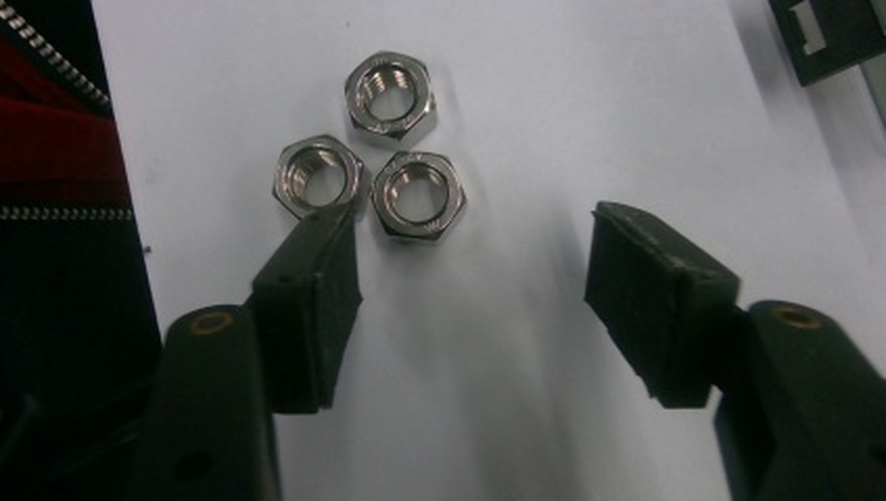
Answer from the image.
Q: Ignore everything else; how wide is the silver nut near (389,72)?
A: 2.1 centimeters
Q: So how far is the silver nut near (389,72) from the shiny steel nut near (314,153)?
A: approx 2.7 centimeters
